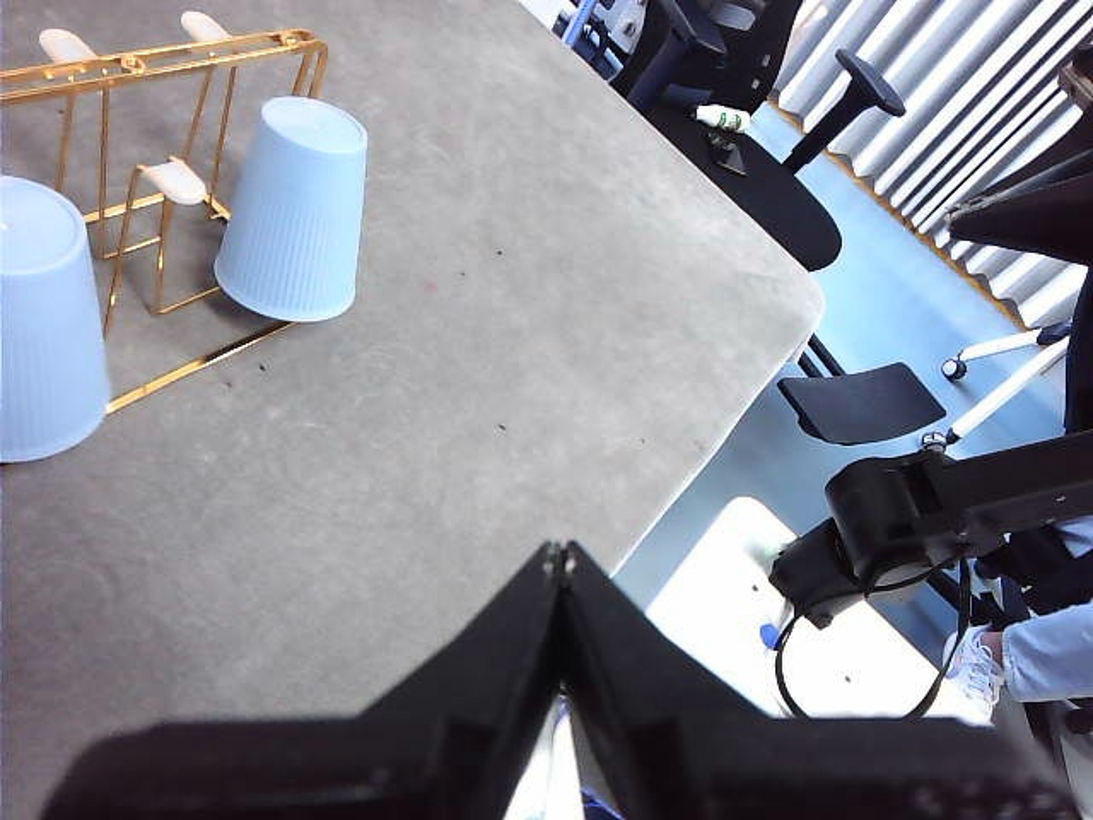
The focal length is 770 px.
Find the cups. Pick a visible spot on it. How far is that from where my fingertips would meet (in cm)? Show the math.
Where the fingertips would meet: at (558, 567), depth ≈ 13.3 cm
Cups: at (43, 327), depth ≈ 31.9 cm
Ahead = object depth − fingertip depth = 31.9 − 13.3 = 18.6 cm
Right of the fingertips ≈ -21.1 cm
Down from the fingertips ≈ -6.1 cm
Total distance = √(ahead² + right² + down²) = √(18.6² + (-21.1)² + (-6.1)²) = 28.8 cm
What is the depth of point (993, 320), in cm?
303.5
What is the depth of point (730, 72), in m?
1.86
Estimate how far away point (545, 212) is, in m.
0.74
